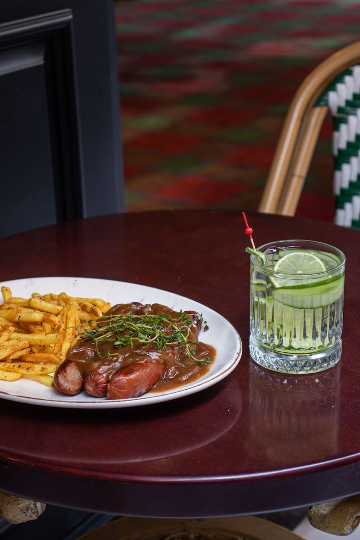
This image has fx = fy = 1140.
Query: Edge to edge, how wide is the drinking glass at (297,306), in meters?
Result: The drinking glass at (297,306): about 0.077 meters.
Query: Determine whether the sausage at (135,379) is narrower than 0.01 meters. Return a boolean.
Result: False
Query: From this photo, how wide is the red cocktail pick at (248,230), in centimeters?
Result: That'd be about 0.6 centimeters.
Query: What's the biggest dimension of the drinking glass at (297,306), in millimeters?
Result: Maybe 112 millimeters.
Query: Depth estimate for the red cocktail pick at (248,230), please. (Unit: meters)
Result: Around 0.999 meters.
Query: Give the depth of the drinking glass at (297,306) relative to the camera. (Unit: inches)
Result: Depth: 37.1 inches.
